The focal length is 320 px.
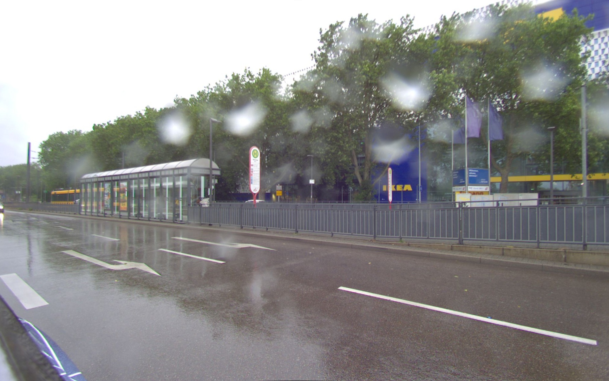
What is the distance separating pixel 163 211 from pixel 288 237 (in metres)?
9.37

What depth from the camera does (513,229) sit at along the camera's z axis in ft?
21.6

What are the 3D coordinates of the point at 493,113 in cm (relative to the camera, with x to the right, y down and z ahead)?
(1877, -717, 3062)

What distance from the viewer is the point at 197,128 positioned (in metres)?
39.1

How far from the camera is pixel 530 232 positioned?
20.8 feet

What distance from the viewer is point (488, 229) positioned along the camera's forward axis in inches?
269

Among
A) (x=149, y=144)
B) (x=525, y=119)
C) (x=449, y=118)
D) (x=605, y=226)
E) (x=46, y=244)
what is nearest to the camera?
(x=605, y=226)

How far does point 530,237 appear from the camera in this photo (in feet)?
20.9

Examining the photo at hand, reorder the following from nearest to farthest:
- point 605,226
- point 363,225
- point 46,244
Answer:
1. point 605,226
2. point 363,225
3. point 46,244

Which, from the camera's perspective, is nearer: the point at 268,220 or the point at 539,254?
the point at 539,254

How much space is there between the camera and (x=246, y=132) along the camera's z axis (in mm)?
38704

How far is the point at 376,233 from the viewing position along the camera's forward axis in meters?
8.55

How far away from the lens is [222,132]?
140ft

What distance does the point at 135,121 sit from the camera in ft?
196

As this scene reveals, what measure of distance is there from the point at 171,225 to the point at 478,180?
2733cm

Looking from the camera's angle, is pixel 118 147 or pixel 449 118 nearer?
pixel 449 118

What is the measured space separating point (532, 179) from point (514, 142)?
57.1ft

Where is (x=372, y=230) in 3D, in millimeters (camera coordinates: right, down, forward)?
(1992, 1084, 8623)

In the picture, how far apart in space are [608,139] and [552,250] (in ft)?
89.4

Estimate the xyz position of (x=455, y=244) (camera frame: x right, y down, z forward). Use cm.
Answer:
(356, 122, 723)

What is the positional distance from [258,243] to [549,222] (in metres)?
8.42

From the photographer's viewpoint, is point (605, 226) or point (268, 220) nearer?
point (605, 226)

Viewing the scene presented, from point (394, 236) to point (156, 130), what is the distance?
52.0 metres
